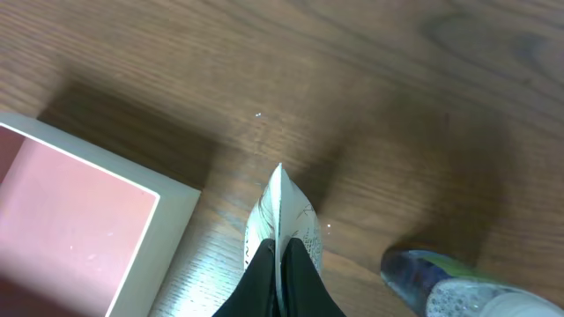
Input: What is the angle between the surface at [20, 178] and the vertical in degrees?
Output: ~88°
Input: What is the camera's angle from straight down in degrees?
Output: ~6°
